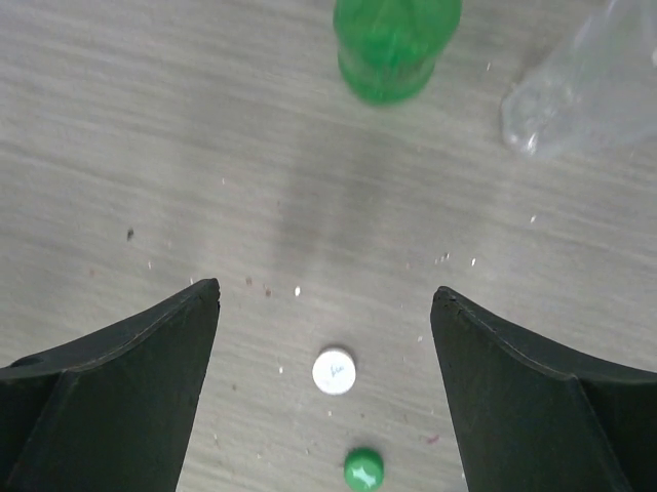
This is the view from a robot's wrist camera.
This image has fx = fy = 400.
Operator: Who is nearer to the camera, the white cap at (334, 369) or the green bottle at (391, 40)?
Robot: Of the white cap at (334, 369) and the green bottle at (391, 40), the camera is closer to the green bottle.
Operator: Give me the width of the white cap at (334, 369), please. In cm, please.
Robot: From the image, the width of the white cap at (334, 369) is estimated at 3.3cm.
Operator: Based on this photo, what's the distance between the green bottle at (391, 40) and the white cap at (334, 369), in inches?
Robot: As the crow flies, the green bottle at (391, 40) to the white cap at (334, 369) is 8.4in.
